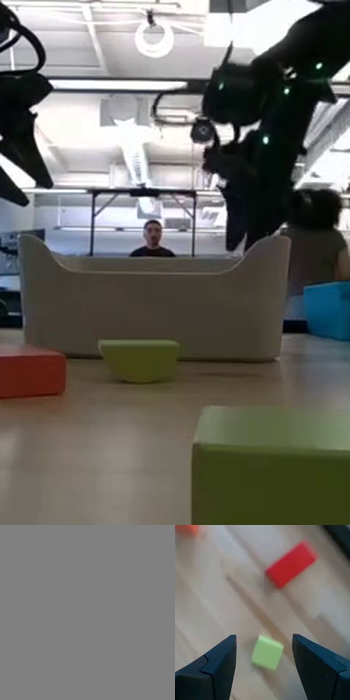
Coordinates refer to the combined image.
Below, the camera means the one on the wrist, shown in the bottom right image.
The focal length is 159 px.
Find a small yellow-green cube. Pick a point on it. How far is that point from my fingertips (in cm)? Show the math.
Where the fingertips would meet: pixel (266, 640), depth ~ 10.9 cm
Small yellow-green cube: pixel (267, 652), depth ~ 18.3 cm
Forward = object depth - fingertip depth = 18.3 - 10.9 = 7.4 cm
Right of the fingertips ~ 0.8 cm
Down from the fingertips ~ 2.6 cm
Straight-line distance = sqrt(forward**2 + right**2 + down**2) = sqrt(7.4**2 + 0.8**2 + 2.6**2) = 7.9 cm
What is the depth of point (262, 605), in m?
0.213
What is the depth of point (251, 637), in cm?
21.2
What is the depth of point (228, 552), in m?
0.216
